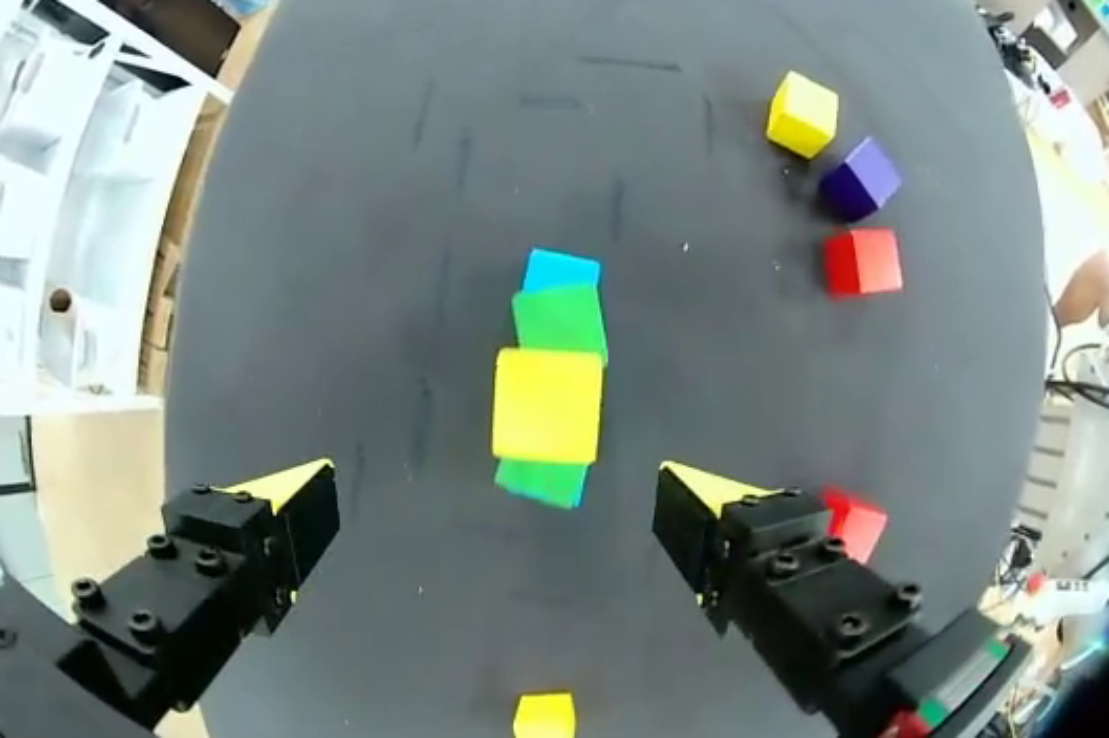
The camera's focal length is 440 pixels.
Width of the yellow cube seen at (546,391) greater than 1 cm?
Yep.
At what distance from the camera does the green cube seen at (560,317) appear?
15.3 cm.
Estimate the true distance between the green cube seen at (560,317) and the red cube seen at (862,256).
15.1 cm.
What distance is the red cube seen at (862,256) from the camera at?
15.2 cm.
